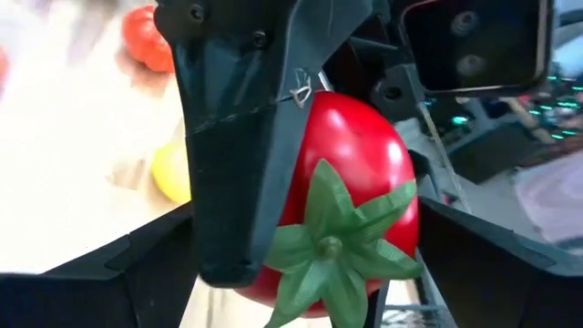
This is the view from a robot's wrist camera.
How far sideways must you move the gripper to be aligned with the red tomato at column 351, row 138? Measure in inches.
right by 0.2 inches

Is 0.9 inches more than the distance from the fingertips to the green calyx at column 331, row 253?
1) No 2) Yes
1)

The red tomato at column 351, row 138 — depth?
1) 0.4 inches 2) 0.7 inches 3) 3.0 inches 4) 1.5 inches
3)

